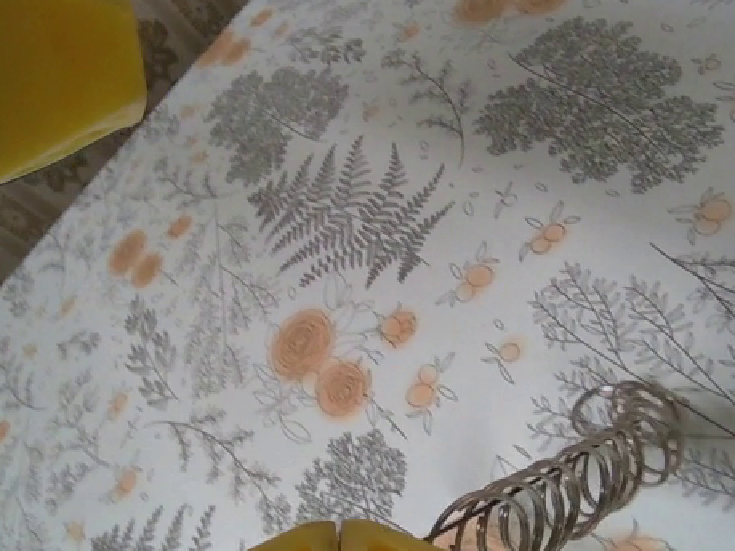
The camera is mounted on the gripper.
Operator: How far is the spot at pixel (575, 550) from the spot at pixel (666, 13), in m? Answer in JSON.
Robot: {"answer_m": 0.25}
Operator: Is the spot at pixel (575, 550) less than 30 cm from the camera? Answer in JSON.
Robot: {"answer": true}
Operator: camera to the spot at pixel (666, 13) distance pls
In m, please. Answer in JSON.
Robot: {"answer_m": 0.32}
